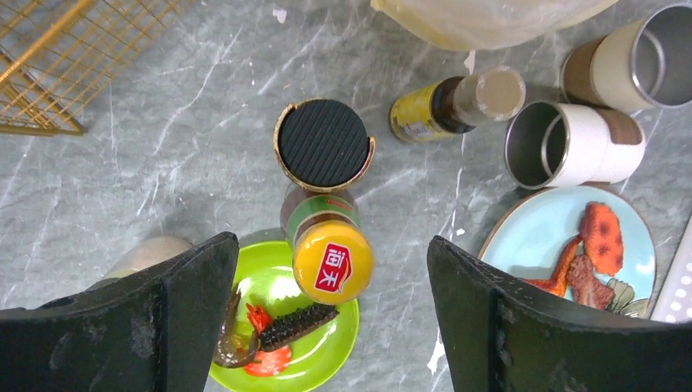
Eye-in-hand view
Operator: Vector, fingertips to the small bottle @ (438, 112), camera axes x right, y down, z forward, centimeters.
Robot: (6.5, -7.2, 7.4)
